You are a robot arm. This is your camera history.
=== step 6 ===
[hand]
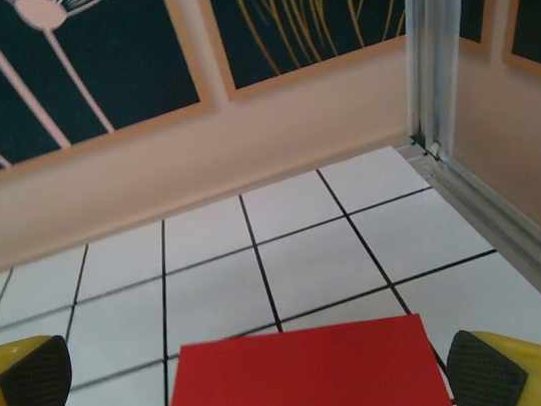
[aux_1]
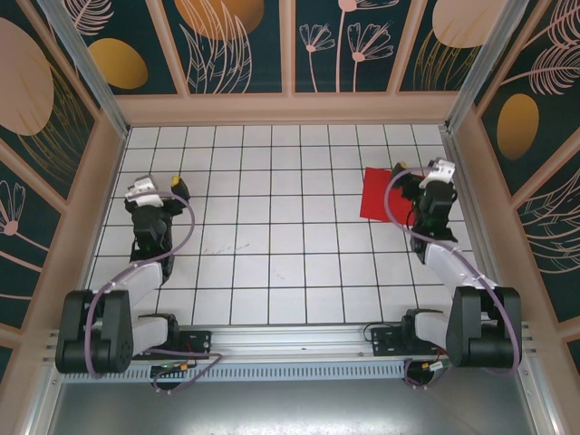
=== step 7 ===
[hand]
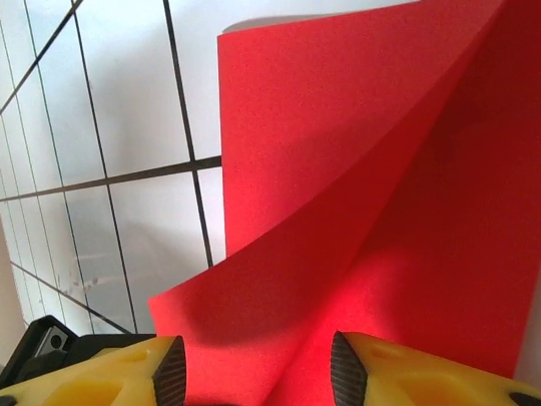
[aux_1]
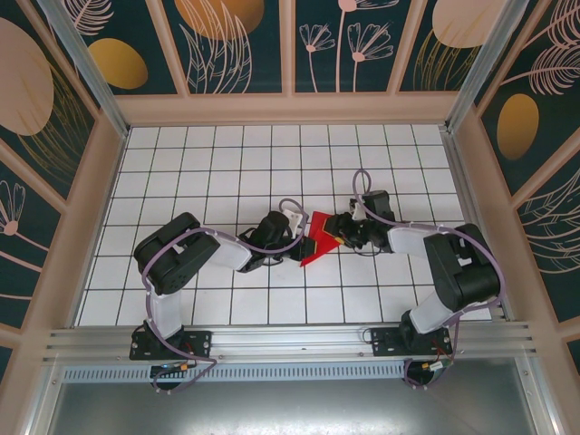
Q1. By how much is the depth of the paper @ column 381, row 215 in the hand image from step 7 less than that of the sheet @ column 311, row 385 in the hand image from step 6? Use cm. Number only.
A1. 18.9

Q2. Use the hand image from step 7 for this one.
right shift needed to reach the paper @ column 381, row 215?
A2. Yep

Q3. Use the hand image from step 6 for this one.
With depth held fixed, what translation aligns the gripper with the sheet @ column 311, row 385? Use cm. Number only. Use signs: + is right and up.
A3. (4.2, -17.0)

